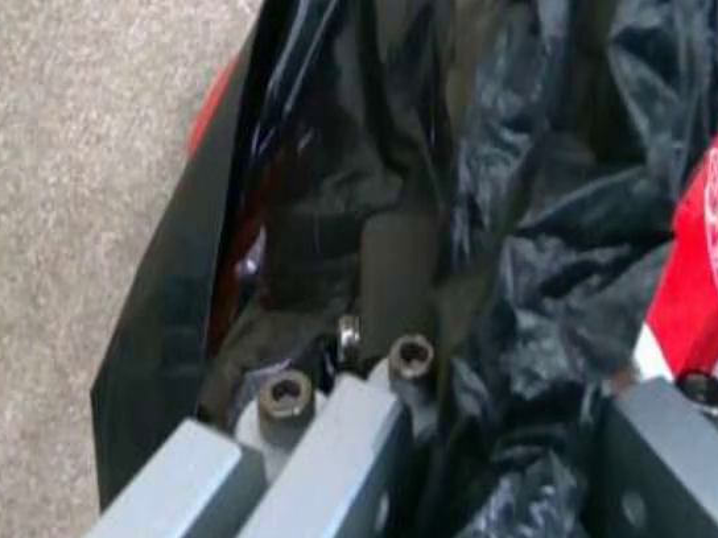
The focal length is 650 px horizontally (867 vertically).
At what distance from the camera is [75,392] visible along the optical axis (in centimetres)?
31.3

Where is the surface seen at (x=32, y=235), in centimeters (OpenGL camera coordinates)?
(-15.0, 1.2, -30.2)

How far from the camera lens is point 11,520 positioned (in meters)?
0.301

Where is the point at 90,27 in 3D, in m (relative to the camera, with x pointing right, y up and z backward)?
(-0.133, 0.090, -0.317)

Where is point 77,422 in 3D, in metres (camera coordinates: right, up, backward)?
(-0.133, -0.054, -0.314)

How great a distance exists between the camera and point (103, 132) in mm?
318

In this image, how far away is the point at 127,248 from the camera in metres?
0.322

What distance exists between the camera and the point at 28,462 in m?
0.304

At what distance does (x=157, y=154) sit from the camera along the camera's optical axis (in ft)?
1.085

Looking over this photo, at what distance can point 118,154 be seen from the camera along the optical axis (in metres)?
0.321

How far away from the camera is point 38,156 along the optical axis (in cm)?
30.4

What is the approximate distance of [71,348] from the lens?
0.310 metres
